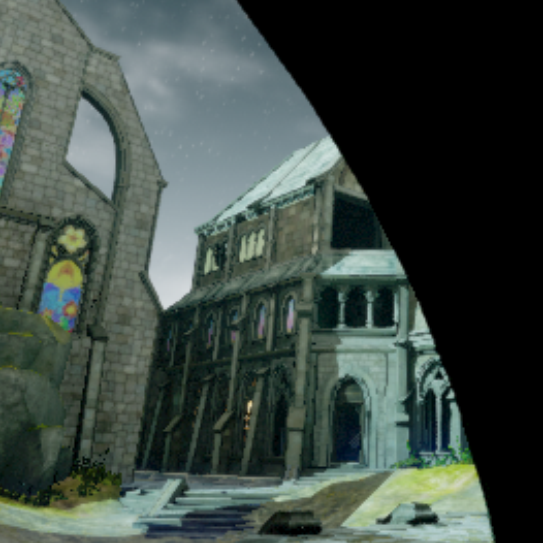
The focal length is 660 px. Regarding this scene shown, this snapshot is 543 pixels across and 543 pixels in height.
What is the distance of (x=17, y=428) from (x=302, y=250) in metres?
15.7

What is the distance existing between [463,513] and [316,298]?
57.9ft

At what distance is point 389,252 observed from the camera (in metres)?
34.0

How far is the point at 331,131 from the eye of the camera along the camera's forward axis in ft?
7.88

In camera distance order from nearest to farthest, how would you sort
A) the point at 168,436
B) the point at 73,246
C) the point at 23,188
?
the point at 23,188 < the point at 73,246 < the point at 168,436

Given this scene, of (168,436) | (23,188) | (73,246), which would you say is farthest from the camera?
(168,436)

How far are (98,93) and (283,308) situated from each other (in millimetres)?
14195

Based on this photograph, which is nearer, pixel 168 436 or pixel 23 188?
pixel 23 188

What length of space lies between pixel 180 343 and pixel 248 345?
7458 millimetres

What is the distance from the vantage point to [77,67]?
34082 millimetres

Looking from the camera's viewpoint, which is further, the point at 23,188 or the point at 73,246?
the point at 73,246

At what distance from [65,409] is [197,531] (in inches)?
376

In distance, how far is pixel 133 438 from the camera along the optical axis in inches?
1302

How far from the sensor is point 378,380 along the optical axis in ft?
103

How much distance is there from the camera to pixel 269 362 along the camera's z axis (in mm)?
34269

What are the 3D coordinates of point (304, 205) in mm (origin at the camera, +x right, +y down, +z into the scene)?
(2020, -3810, 36914)

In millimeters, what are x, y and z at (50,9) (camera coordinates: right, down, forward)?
(-10642, -13133, 33696)

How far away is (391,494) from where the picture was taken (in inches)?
787

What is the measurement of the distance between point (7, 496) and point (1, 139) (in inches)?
808

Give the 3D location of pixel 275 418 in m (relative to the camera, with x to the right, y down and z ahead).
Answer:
(0.54, 6.67, 33.28)

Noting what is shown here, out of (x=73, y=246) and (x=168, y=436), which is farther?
(x=168, y=436)

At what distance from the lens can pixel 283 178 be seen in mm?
41708

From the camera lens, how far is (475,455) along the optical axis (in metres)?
2.68
